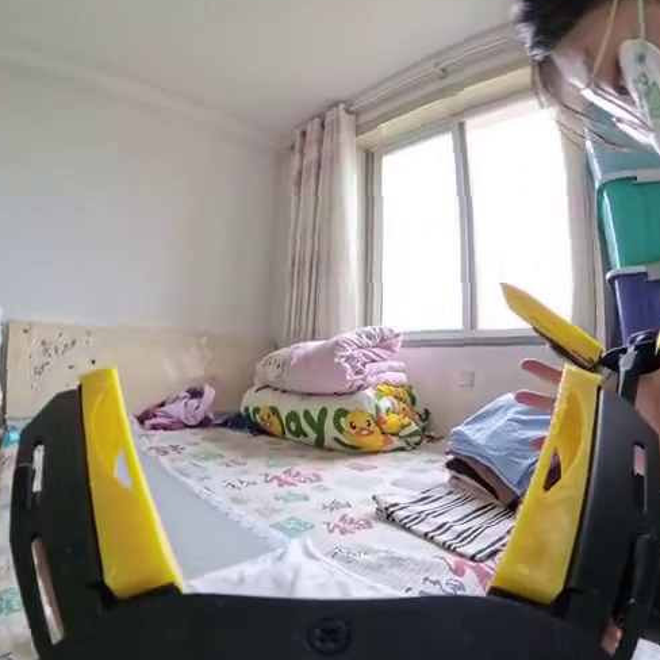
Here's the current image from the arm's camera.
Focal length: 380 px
(1) Could you estimate how far the point at (406, 49) is from the camera? [m] Just the number.
Solution: 2.96
(2) Along the viewing direction, how far away is the point at (353, 180)? [m] Just the number.
Solution: 3.67
(3) For this image, is the camera closer to the point at (373, 378) or not, when compared with the point at (311, 53)? Return a boolean.
Solution: True
(4) Along the viewing direction, how far away is the point at (350, 540)? [m] Just the number.
Solution: 1.11
(5) what is distance of the point at (359, 540) to the camera
[m] Just the number.
Solution: 1.11
